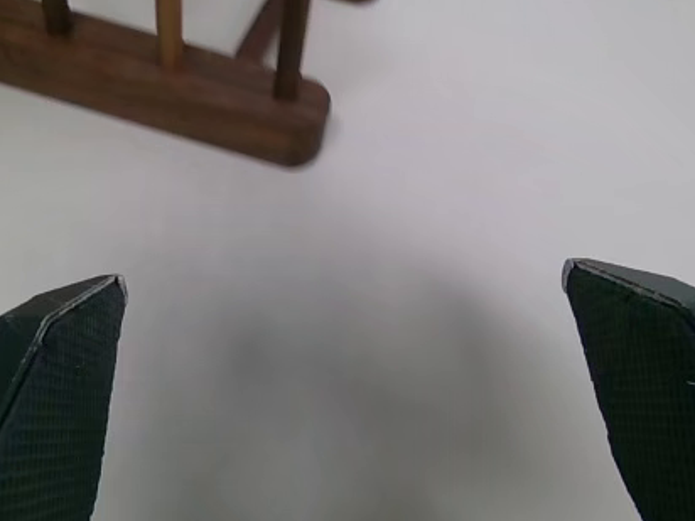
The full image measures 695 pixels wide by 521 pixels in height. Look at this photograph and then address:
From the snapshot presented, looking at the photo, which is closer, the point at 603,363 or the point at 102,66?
the point at 603,363

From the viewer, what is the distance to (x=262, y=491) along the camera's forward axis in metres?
0.132

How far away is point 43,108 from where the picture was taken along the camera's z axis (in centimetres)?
19.1

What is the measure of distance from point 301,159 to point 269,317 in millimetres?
58

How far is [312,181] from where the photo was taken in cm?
19.1

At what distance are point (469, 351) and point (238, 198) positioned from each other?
0.074 m

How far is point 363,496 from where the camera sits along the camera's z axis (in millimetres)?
136

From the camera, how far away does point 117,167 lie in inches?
7.13

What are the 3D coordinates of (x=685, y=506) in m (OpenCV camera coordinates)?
(0.037, 0.027, 0.077)

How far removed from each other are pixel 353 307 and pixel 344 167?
51mm

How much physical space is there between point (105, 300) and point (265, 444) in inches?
2.30

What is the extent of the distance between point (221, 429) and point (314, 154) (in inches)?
3.58

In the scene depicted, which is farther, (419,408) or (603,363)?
(419,408)

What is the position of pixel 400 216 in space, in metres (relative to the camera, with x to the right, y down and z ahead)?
(0.014, -0.012, 0.187)

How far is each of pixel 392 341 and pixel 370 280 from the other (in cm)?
1.9

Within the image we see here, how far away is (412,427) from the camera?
0.145 m

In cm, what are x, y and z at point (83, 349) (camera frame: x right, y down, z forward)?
(-3.4, 1.1, 8.2)

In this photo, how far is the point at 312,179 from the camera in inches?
7.53

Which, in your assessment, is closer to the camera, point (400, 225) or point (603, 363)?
point (603, 363)

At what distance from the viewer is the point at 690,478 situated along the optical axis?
0.076 meters

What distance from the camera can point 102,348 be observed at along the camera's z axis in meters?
0.090
